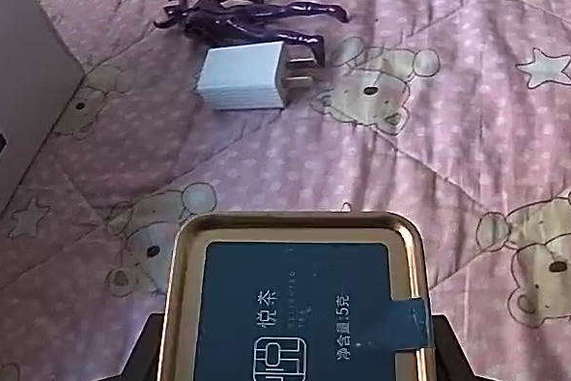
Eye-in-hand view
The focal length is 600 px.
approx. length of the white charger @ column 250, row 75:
5.8 centimetres.
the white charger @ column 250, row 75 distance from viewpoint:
29.3 centimetres.
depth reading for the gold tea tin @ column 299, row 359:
9.8 centimetres.
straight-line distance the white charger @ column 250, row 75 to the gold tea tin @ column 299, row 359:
21.2 centimetres.
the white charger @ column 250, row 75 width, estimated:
3.4 centimetres.
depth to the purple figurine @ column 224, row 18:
33.7 centimetres.
